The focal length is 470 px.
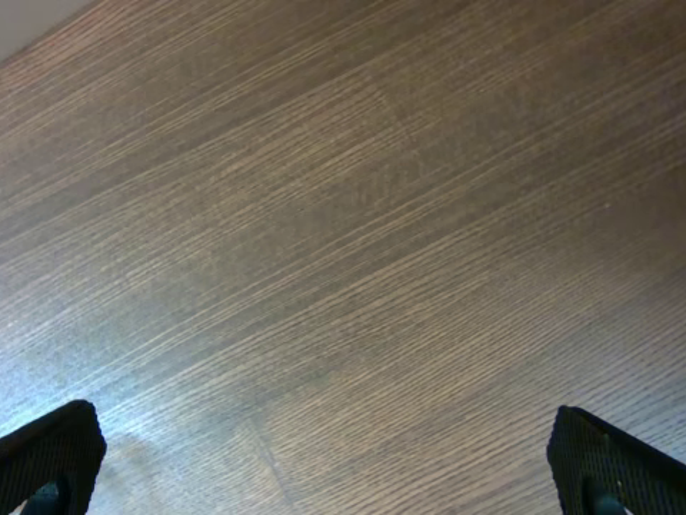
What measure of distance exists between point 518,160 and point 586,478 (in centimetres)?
22.8

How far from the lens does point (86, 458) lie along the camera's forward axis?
0.088 meters

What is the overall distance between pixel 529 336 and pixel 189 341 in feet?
0.667

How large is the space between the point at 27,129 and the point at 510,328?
1.098ft

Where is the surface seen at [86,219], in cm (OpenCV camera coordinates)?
(-16.6, -2.5, 29.2)

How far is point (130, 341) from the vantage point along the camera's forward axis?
285 mm

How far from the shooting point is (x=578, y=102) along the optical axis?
0.282 m

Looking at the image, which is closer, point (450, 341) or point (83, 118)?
point (450, 341)

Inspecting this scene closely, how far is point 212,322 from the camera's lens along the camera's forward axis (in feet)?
0.928

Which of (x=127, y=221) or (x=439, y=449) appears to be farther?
(x=127, y=221)

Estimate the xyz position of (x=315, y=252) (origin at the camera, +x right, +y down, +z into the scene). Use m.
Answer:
(-0.017, -0.003, 0.283)

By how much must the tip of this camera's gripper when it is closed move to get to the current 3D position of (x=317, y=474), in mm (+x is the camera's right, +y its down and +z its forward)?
(-11, 93, 178)

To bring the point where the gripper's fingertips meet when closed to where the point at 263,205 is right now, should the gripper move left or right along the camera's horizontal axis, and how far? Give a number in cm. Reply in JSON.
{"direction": "left", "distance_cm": 4.6}

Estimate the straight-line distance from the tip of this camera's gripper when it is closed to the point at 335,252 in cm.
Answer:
19.1

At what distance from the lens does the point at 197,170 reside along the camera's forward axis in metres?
0.291

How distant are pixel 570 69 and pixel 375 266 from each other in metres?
0.168

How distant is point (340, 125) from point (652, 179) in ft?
0.611

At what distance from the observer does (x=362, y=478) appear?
27.2cm

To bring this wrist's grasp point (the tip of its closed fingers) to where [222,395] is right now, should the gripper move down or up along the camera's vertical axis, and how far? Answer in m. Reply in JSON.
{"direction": "down", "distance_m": 0.049}

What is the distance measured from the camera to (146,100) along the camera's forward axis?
296 millimetres

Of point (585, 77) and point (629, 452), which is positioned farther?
point (585, 77)

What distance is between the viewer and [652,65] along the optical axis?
0.281 m

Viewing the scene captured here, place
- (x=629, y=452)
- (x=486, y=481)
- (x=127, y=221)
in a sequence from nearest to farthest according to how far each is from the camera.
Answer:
(x=629, y=452)
(x=486, y=481)
(x=127, y=221)

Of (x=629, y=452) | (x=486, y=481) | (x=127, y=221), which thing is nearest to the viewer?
(x=629, y=452)

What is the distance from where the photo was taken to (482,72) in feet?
0.939

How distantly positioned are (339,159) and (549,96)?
0.433 feet

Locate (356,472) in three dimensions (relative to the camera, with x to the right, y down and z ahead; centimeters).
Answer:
(0.8, 12.6, 27.2)
